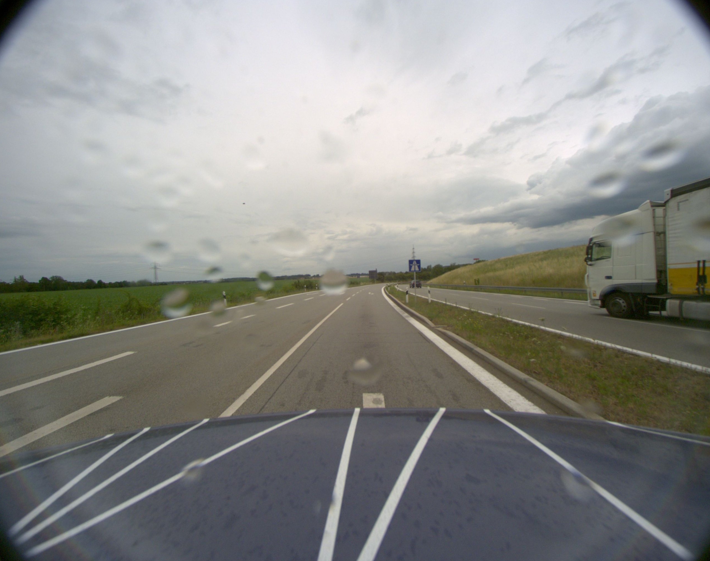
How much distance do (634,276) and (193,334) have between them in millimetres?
14770

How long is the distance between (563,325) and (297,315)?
10.4m

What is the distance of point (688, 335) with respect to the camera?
6607 mm

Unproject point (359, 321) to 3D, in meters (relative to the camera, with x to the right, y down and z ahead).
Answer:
(0.19, 1.65, 10.09)

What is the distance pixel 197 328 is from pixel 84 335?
3.39 m

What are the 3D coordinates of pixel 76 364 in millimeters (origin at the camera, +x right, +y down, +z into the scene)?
(-5944, 1792, 5463)

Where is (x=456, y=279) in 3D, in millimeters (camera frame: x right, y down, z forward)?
(20745, -219, 50810)

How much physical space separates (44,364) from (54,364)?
0.26 m

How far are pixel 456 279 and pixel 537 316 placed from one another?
41325 millimetres

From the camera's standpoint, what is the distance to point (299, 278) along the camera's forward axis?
140ft

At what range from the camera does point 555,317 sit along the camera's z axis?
33.4 feet

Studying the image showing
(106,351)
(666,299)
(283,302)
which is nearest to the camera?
(106,351)

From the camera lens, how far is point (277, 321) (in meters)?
10.4

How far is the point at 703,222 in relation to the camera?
665 cm

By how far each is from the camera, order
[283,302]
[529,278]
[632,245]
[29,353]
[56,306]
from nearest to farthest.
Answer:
[29,353] < [632,245] < [56,306] < [283,302] < [529,278]

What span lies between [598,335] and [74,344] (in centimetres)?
1516

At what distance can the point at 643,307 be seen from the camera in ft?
26.6

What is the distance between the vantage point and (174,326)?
33.3 ft

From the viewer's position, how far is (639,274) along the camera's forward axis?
820cm

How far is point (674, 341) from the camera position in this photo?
596 centimetres

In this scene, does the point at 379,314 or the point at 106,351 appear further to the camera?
the point at 379,314

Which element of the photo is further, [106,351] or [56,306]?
[56,306]
